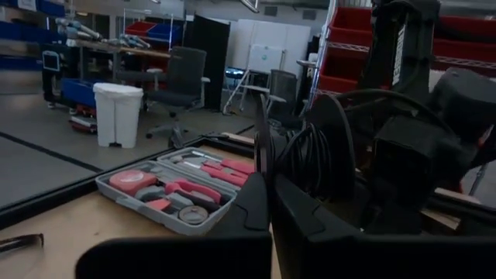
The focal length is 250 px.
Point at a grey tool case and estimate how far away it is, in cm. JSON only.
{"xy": [150, 167], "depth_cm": 46.7}
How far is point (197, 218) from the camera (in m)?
0.346
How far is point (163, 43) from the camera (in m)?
4.464
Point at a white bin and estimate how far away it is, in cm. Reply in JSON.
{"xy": [118, 98], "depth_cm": 236.0}
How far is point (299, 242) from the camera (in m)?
0.066
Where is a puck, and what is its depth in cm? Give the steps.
Location: (194, 214)
Opposite edges: (179, 215), (208, 215)
Span in the image = 208 - 179 = 29 px
Real span ≈ 3.9 cm
Distance from the camera = focal length * real span / span in the image = 250 * 3.9 / 29 = 33.6 cm
